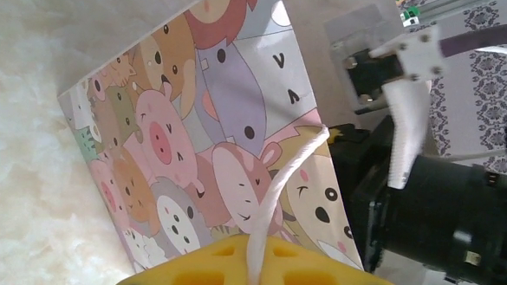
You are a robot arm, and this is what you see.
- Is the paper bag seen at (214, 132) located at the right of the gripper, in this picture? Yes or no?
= no
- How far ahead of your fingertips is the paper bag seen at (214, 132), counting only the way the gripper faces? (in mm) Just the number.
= 79
